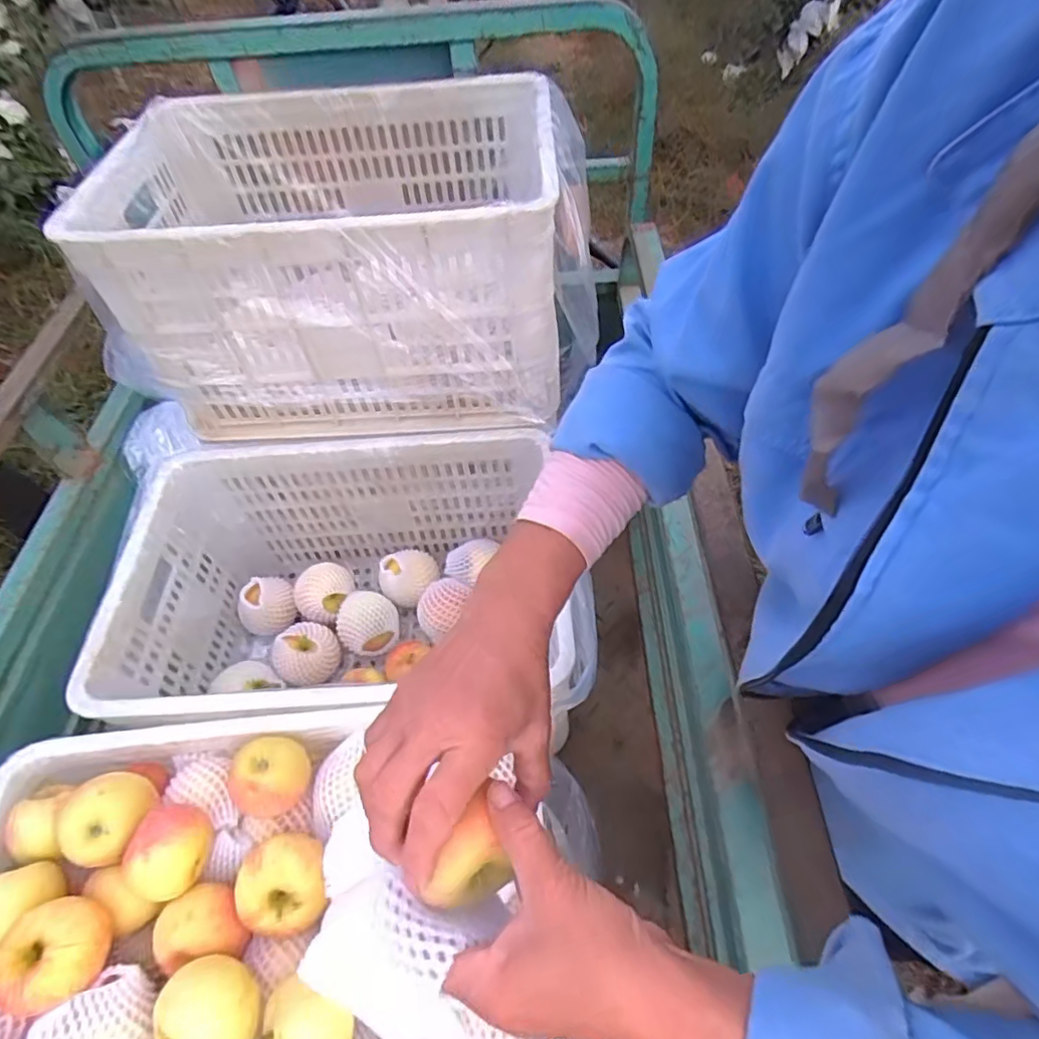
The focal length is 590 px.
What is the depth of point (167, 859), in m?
0.50
